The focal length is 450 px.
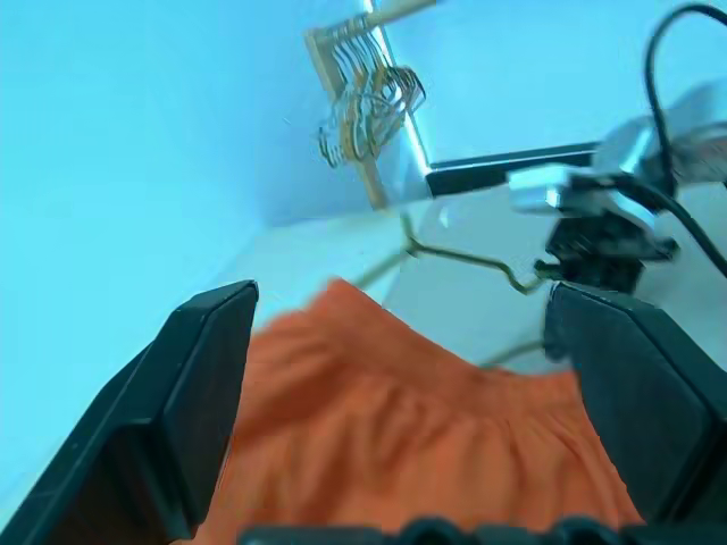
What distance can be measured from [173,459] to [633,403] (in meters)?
0.075

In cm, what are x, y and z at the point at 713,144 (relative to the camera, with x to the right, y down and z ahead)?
(23.9, -8.8, 30.0)

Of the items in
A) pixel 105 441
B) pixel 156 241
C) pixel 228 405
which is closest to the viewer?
pixel 105 441

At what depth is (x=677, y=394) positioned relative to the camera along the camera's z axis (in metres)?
0.066

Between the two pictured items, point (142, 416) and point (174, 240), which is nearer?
point (142, 416)

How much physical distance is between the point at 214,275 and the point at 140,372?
0.804 meters

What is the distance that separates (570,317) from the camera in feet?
0.324

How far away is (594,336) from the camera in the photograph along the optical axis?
8.9 cm

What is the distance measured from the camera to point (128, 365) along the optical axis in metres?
0.068

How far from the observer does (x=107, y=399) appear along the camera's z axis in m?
0.064

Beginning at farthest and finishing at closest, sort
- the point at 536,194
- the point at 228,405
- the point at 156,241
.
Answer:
1. the point at 156,241
2. the point at 536,194
3. the point at 228,405

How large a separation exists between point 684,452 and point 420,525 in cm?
4.3

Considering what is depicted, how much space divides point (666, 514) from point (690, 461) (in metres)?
0.011

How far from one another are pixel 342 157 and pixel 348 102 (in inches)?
4.40

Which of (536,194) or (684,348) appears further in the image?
(536,194)

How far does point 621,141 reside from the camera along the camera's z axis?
13.75 inches

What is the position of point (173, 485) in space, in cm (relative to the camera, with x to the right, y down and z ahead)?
(-2.8, 3.2, 6.6)

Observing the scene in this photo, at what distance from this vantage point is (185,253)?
30.96 inches

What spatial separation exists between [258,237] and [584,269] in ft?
2.326

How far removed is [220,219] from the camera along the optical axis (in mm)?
859

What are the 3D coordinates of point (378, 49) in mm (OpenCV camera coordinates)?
(27, -390, 770)

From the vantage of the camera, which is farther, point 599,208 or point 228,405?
point 599,208

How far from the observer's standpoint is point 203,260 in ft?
2.679
